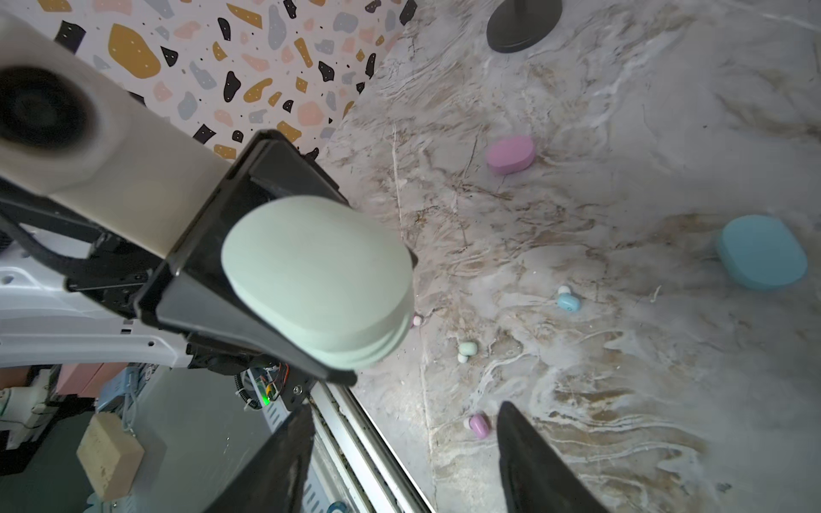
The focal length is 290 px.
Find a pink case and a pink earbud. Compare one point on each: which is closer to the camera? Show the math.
Pink case: pixel (510, 155), depth ≈ 38.1 cm
Pink earbud: pixel (478, 426), depth ≈ 30.6 cm
Depths: 30.6 < 38.1
Answer: pink earbud
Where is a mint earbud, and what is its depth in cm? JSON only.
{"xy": [466, 350], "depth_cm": 33.7}
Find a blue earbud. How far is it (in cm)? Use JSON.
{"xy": [567, 302], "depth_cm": 30.3}
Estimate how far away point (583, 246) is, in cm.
32.5
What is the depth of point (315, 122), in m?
0.676
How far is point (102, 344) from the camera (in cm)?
28.0
